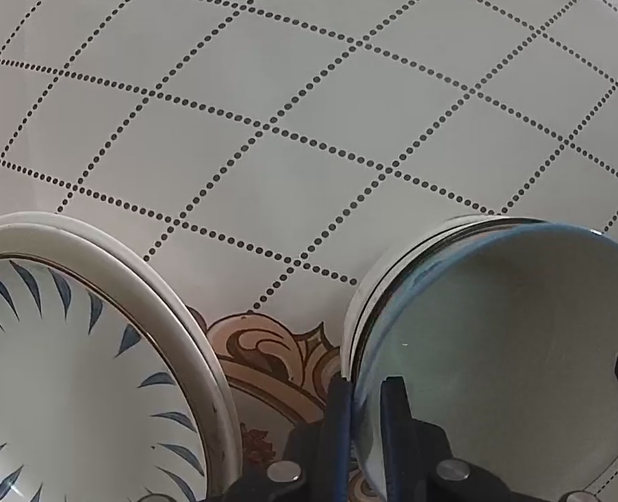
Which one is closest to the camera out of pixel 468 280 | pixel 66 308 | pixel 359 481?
pixel 468 280

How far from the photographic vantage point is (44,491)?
0.620 ft

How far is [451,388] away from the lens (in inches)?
5.87

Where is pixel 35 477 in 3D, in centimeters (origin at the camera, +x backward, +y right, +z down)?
(-18.9, -17.4, 13.1)

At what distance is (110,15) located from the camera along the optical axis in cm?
18.7

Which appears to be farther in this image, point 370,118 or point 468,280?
point 370,118

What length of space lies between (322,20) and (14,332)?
22.6cm

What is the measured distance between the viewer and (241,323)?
0.206m

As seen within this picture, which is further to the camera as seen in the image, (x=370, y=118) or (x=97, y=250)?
(x=370, y=118)

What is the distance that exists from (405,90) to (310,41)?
0.177ft

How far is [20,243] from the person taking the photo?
155 millimetres

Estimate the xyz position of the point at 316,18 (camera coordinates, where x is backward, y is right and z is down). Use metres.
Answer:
(-0.191, 0.001, -0.118)

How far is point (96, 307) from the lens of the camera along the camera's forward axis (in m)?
0.174

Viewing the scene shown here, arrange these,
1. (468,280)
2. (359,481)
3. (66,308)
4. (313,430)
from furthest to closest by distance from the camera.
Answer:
(359,481) > (66,308) > (468,280) > (313,430)

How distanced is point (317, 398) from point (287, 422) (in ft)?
0.071

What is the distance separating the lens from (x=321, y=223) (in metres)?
0.202

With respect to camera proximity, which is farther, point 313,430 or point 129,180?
point 129,180

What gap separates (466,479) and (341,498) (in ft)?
0.080

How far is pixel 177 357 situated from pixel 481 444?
0.423 ft

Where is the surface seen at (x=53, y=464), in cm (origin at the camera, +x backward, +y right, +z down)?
(-19.1, -15.6, 12.0)

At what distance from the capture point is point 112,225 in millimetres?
200

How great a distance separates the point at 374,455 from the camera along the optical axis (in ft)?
0.365

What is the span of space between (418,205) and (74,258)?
16.1 centimetres
